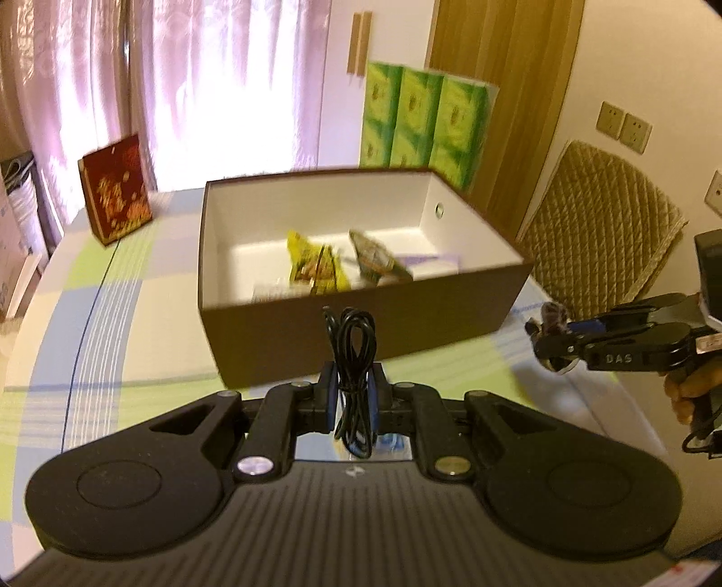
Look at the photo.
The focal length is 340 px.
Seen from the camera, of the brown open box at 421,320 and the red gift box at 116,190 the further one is the red gift box.
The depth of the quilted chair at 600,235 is 28 inches.
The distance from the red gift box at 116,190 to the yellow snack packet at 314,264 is 13 inches.
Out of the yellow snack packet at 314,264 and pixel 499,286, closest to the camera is pixel 499,286.
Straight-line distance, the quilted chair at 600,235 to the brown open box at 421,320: 28 inches.
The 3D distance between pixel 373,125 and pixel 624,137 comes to 27 inches.
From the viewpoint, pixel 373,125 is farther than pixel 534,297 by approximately 6 inches.
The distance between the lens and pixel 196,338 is 14 inches.
